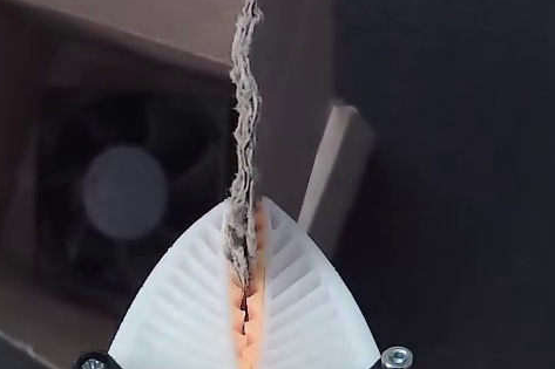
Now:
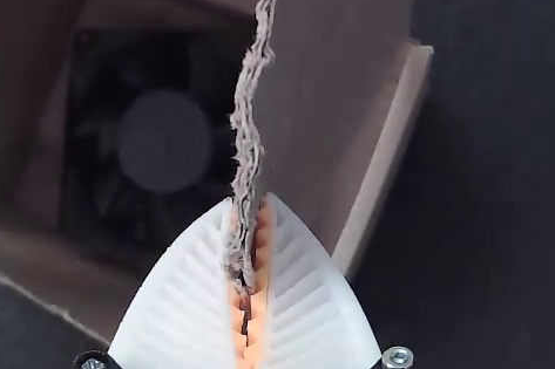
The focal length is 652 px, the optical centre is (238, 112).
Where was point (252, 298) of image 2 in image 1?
moved
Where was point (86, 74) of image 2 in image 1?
[54, 130]
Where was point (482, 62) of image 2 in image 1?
[428, 109]
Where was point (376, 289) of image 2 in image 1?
hidden
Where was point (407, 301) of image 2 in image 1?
hidden
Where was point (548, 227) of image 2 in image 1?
[496, 265]
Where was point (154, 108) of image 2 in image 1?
[116, 161]
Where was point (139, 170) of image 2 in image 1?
[103, 218]
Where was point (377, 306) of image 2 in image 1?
hidden
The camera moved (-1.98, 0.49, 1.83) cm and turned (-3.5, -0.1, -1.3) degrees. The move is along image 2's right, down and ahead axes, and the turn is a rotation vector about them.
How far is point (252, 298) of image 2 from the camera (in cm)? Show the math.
Match in image 1: it moved, so can't triangulate
Estimated depth ≈ 11.4 cm
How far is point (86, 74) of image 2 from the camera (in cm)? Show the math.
Match in image 1: (54, 130)
Lens distortion: too large to triangulate
Estimated depth ≈ 28.0 cm
